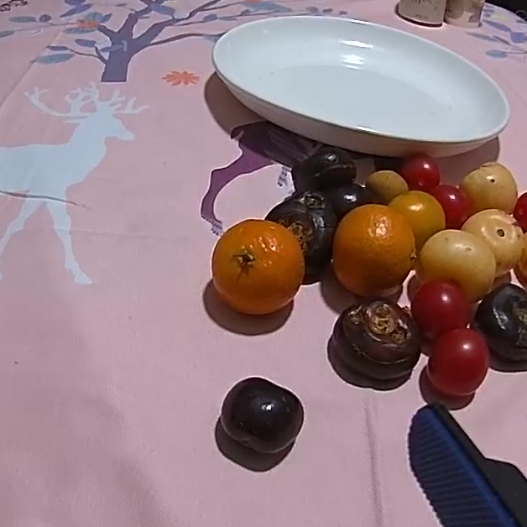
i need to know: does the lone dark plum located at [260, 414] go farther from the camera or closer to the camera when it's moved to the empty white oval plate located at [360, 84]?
Farther.
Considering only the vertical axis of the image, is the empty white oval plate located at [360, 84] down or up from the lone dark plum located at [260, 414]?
Up.
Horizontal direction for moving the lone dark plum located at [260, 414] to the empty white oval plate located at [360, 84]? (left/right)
Right.
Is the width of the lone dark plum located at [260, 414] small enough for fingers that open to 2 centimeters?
No.
